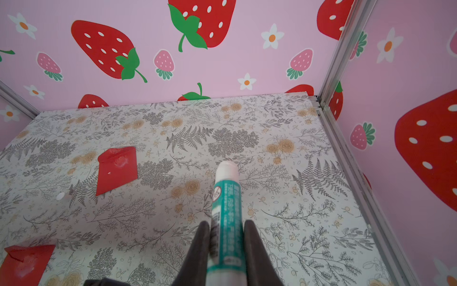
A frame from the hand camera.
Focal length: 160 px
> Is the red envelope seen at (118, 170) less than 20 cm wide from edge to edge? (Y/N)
Y
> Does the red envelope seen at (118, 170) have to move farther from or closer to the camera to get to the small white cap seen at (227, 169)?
closer
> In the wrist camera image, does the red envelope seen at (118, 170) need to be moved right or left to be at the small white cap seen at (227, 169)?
right
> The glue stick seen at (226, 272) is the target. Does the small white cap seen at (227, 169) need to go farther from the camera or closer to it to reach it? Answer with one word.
closer
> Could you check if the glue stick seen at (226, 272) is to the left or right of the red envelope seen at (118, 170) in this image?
right
